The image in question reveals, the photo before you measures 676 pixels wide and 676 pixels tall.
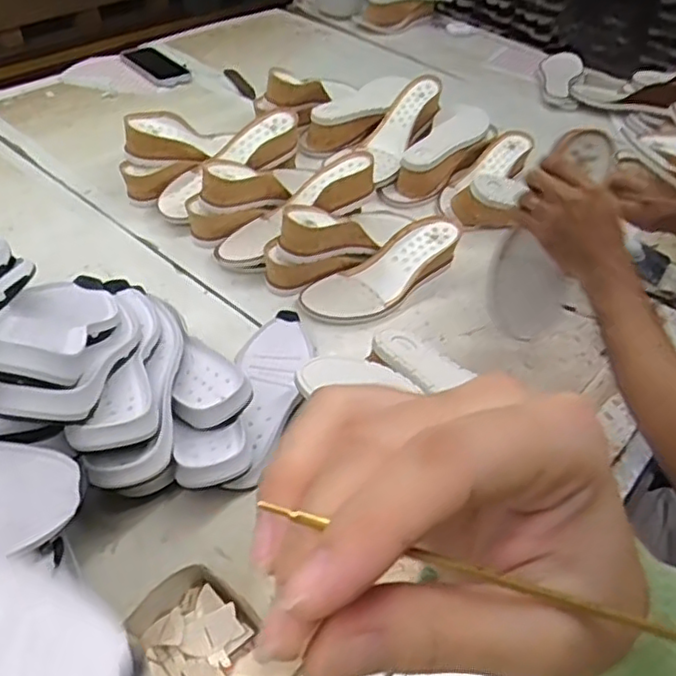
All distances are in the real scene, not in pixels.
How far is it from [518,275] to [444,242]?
132mm

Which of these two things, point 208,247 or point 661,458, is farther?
point 208,247

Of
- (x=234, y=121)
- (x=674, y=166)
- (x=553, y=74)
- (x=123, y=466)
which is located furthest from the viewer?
(x=553, y=74)

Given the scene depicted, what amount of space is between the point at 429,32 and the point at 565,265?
1078 millimetres

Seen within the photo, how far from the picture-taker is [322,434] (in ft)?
0.528

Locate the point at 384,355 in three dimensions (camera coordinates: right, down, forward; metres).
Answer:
(0.052, 0.019, 0.734)

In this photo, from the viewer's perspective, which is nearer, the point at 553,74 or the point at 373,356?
the point at 373,356

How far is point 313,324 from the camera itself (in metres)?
0.851

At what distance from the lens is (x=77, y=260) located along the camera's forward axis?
0.916 metres

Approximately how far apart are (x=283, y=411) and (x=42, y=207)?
549 mm

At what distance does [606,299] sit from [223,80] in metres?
0.969

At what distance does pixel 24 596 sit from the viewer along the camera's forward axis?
13.27 inches

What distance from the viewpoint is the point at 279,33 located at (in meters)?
1.547

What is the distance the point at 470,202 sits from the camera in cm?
100.6

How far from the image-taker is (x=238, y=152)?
3.352 feet

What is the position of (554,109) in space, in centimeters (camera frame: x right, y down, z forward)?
(42.6, -44.9, 129.6)

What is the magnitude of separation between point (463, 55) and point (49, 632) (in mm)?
1482

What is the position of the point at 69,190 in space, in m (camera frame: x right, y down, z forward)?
(-0.419, -0.230, 1.028)

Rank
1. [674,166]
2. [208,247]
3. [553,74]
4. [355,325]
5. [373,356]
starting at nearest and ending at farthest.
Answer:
[373,356]
[355,325]
[208,247]
[674,166]
[553,74]

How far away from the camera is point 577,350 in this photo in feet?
2.818

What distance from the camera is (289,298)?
88.2 centimetres

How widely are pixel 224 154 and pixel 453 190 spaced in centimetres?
37.5
